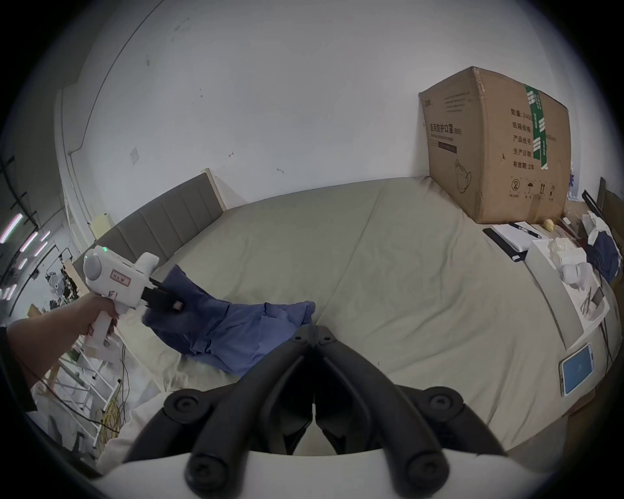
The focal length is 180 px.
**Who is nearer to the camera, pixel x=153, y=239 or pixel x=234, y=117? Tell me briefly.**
Between pixel x=153, y=239 and pixel x=234, y=117, the one closer to the camera is pixel x=153, y=239.

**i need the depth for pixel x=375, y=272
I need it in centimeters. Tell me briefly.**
The estimated depth of pixel x=375, y=272 from the camera is 40.7 centimetres.

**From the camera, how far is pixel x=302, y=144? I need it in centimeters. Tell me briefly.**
In camera coordinates, pixel x=302, y=144 has a depth of 100.3 centimetres.

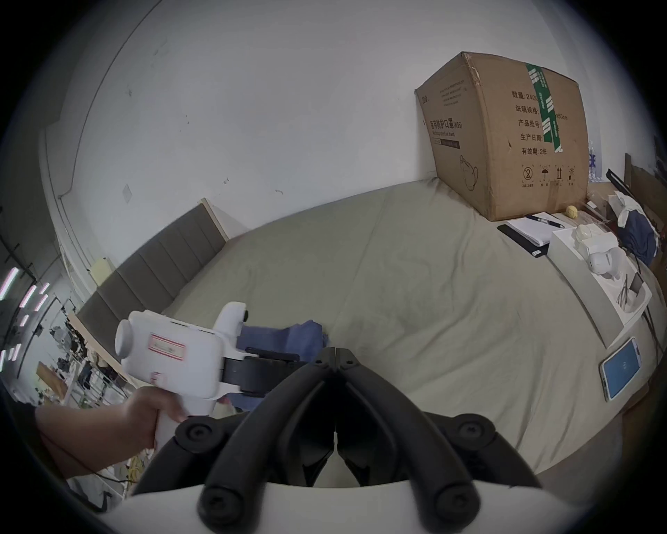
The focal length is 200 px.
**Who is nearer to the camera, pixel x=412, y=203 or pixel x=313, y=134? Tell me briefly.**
Between pixel x=412, y=203 and pixel x=313, y=134, the one closer to the camera is pixel x=412, y=203.

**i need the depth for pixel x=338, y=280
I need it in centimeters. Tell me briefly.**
The estimated depth of pixel x=338, y=280 from the camera is 49.7 centimetres.

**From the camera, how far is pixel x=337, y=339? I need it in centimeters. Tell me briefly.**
In camera coordinates, pixel x=337, y=339 has a depth of 35.5 centimetres.

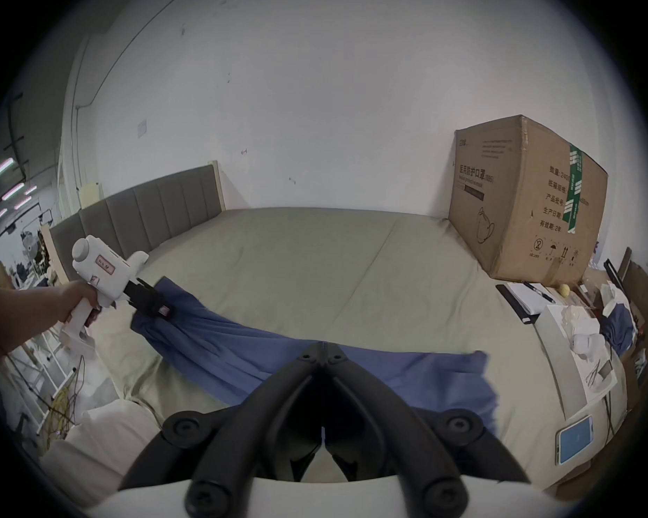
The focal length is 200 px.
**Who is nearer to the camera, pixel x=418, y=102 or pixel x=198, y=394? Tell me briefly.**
Between pixel x=418, y=102 and pixel x=198, y=394, the one closer to the camera is pixel x=198, y=394.

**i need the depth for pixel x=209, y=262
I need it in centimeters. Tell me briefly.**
The estimated depth of pixel x=209, y=262 from the camera is 62.6 centimetres.

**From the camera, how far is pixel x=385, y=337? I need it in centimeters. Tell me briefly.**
In camera coordinates, pixel x=385, y=337 has a depth of 34.1 centimetres.

